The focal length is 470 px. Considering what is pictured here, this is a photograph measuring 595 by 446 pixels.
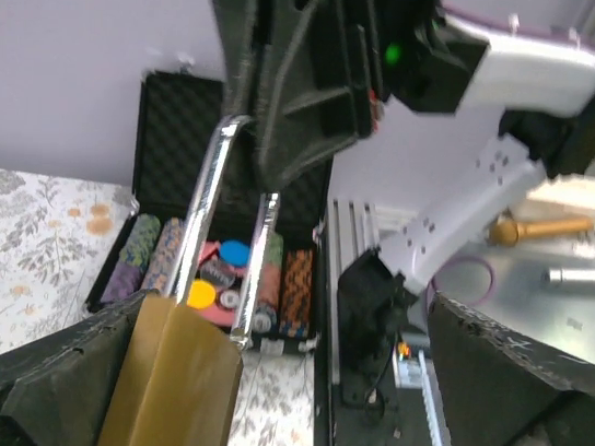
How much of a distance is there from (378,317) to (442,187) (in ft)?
1.34

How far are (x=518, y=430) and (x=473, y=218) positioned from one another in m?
0.45

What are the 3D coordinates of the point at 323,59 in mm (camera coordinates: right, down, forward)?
(11, -72, 210)

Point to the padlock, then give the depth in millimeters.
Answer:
(164, 402), 109 millimeters

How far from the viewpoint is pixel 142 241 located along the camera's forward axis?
669 mm

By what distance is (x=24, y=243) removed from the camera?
69.2cm

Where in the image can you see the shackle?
(205, 216)

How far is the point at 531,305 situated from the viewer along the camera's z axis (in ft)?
2.46

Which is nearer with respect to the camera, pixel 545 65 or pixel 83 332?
pixel 83 332

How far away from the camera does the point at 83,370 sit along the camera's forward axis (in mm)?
95

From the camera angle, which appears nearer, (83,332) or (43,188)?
(83,332)

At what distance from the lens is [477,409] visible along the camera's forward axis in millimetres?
105

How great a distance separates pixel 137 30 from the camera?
0.70 meters

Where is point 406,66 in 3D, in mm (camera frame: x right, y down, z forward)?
(71, -103, 313)

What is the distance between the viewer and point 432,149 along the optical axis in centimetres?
81.4

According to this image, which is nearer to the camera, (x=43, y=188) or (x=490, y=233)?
(x=43, y=188)

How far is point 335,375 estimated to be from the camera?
0.59 metres

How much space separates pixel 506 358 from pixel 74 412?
0.283ft

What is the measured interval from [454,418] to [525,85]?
0.35 metres
